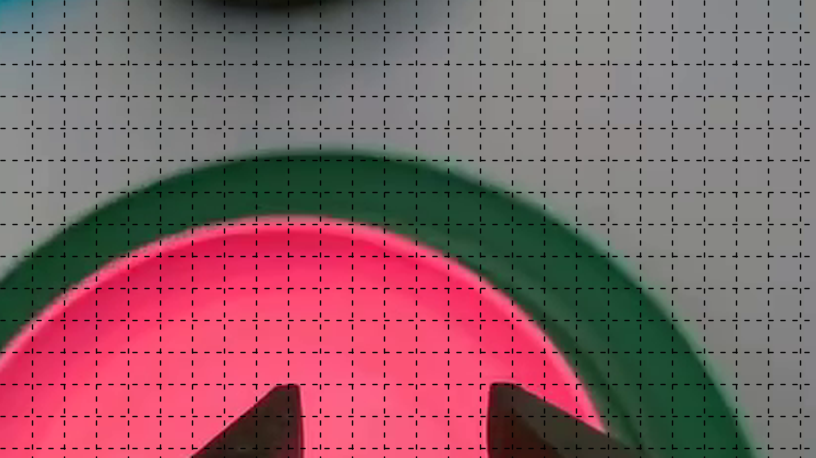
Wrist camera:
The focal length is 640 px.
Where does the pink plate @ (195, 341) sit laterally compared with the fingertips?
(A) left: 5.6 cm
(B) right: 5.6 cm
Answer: A
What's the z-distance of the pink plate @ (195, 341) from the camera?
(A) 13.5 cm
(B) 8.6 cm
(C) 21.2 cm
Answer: C
